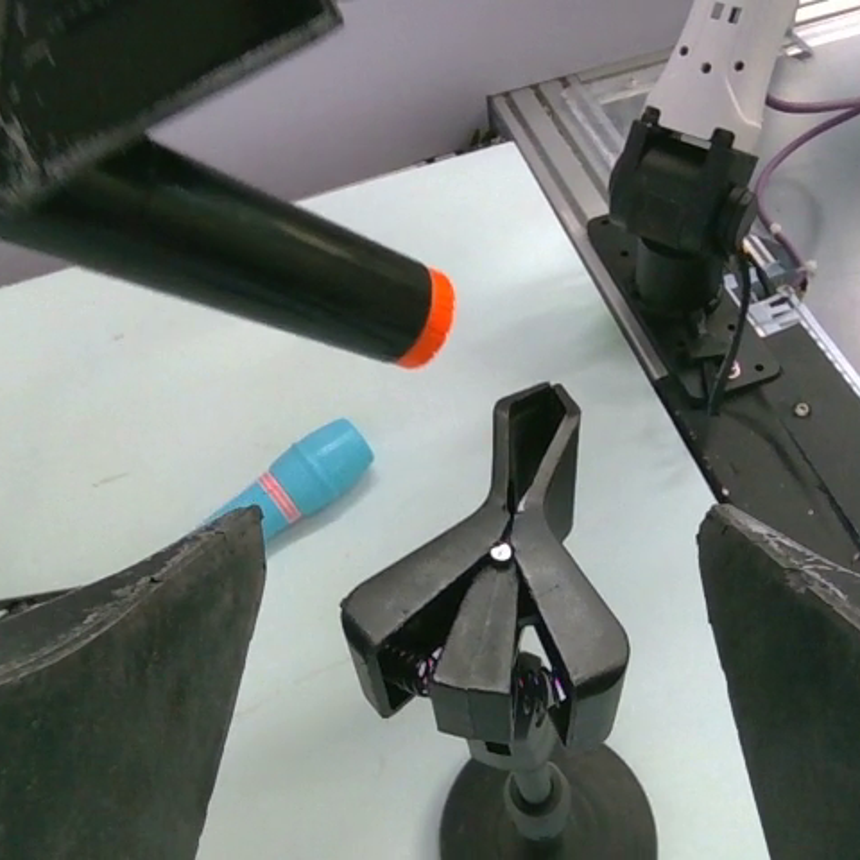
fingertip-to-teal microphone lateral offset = left by 0.104 m
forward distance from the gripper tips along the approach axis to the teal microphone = 0.218 m
